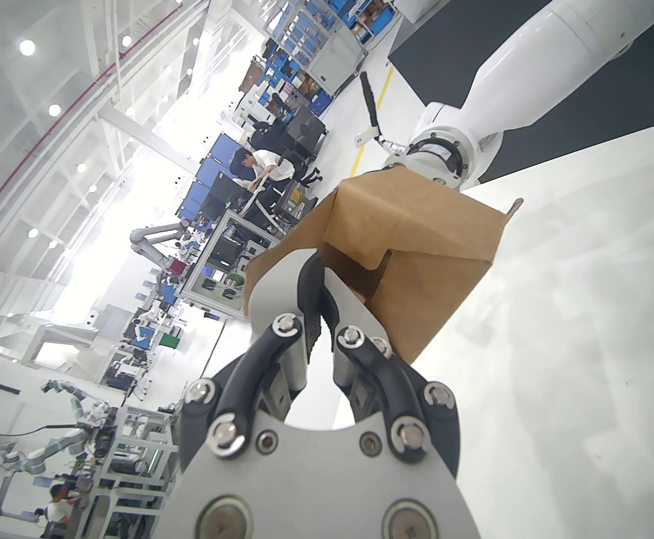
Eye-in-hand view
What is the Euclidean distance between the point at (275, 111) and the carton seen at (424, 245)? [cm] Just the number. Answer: 546.5
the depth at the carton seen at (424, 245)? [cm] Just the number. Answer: 12.1
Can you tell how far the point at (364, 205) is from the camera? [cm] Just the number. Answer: 13.3
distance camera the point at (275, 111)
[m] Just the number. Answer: 4.562
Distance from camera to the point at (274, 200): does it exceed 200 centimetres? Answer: yes
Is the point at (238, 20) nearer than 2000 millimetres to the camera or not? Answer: no
